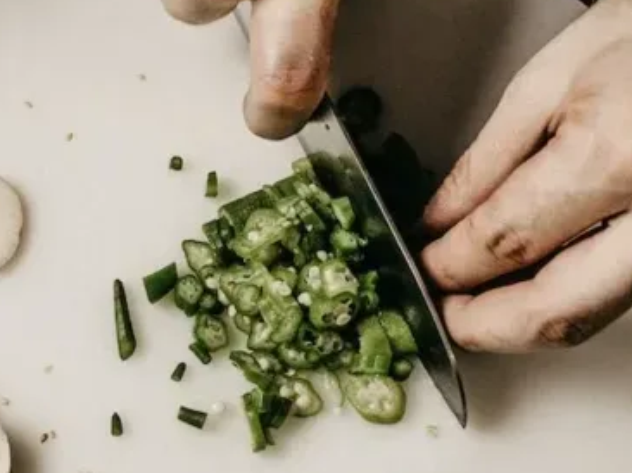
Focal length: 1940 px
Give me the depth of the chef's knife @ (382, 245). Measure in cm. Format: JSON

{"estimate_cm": 65.2}

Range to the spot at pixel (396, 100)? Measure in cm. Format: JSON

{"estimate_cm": 71.7}

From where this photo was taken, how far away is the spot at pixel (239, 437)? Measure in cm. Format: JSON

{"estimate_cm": 67.6}

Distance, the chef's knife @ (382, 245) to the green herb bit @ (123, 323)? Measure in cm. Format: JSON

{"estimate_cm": 10.0}

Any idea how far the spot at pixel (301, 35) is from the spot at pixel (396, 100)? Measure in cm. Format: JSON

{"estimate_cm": 11.6}

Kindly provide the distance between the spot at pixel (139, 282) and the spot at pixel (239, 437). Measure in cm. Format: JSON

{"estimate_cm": 6.7}

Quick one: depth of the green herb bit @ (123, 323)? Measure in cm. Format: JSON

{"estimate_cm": 68.4}

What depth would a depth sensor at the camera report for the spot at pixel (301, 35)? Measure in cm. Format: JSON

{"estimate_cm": 60.9}

